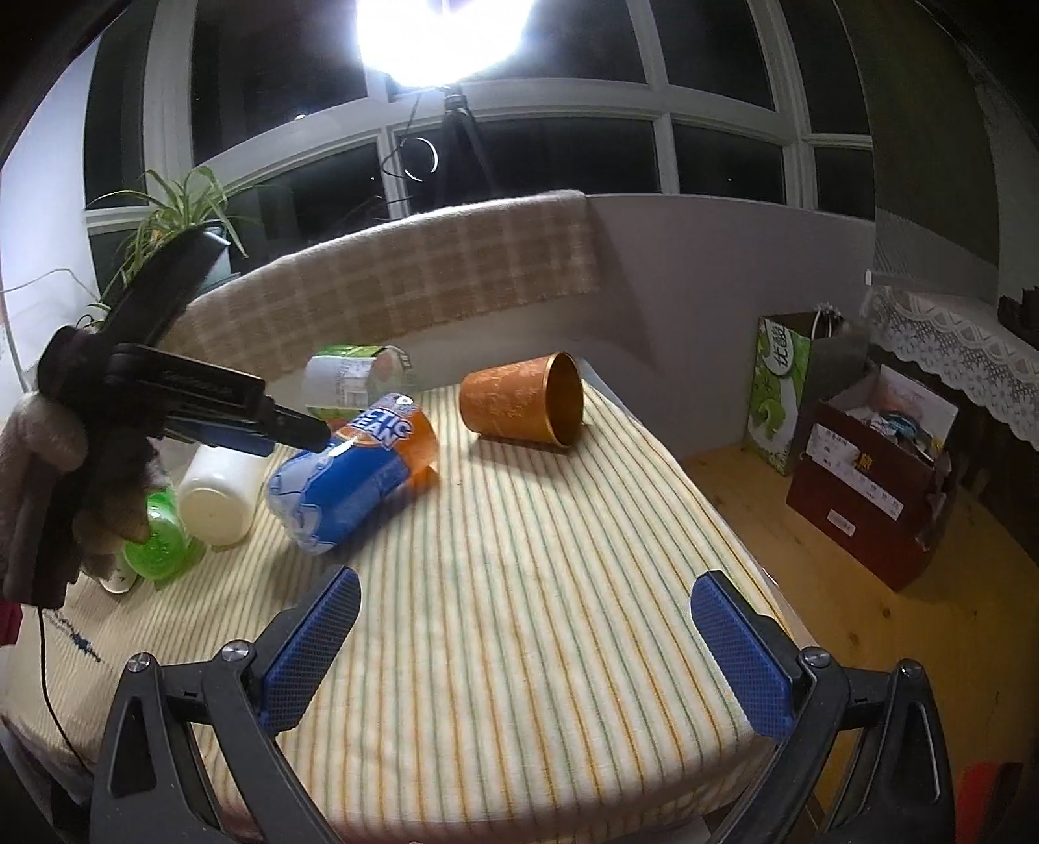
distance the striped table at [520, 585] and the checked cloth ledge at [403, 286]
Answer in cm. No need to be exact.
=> 35
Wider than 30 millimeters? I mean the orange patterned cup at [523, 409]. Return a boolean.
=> true
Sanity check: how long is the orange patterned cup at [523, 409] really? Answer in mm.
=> 100
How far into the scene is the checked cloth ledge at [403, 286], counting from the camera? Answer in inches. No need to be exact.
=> 16
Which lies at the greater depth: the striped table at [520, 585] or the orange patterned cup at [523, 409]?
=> orange patterned cup
